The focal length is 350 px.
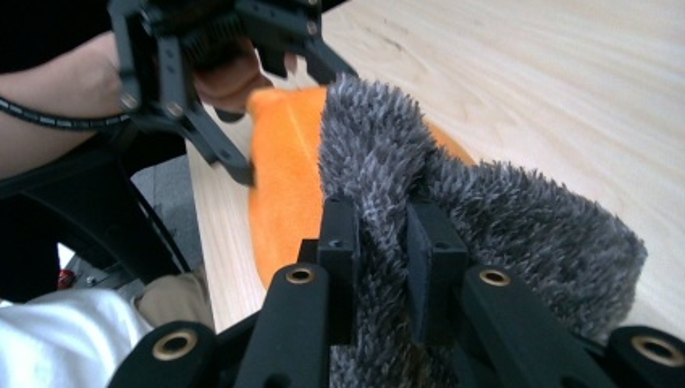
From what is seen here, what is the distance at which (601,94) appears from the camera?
0.258 m

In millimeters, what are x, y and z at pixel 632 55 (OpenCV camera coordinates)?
(229, -109, 275)

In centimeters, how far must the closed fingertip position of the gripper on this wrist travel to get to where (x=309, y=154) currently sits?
3.3

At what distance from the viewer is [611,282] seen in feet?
0.300

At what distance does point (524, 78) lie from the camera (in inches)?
11.67

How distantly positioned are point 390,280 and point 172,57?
0.528ft

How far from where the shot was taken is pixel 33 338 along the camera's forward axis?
0.917ft

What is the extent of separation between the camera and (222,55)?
0.208 m

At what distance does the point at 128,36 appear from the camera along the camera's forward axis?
0.174 meters

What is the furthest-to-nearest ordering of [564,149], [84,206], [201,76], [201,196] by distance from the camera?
[84,206] → [201,196] → [564,149] → [201,76]

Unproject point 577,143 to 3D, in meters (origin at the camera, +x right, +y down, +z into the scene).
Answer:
(0.160, -0.035, 0.237)

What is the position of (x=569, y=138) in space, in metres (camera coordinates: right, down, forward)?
(0.157, -0.039, 0.242)

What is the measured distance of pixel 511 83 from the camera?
297mm

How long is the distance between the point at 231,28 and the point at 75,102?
17.9 cm

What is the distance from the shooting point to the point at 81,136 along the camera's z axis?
0.338 m

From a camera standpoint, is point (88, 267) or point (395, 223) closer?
point (395, 223)

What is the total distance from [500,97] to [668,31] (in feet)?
0.456

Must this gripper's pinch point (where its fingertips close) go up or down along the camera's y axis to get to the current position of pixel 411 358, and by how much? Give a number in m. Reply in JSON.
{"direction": "down", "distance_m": 0.033}

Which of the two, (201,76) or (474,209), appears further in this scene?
(201,76)

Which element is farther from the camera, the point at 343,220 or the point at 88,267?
the point at 88,267

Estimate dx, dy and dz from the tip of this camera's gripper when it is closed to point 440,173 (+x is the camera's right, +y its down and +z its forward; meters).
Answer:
(0.017, -0.012, -0.019)

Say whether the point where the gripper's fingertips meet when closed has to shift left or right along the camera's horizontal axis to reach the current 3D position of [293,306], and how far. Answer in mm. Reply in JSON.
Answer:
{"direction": "left", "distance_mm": 17}

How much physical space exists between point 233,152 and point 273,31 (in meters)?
0.077

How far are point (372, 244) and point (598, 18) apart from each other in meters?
0.366

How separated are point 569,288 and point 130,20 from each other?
0.222 m

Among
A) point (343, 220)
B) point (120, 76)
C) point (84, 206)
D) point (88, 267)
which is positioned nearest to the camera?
point (343, 220)

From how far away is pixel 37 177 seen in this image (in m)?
0.363
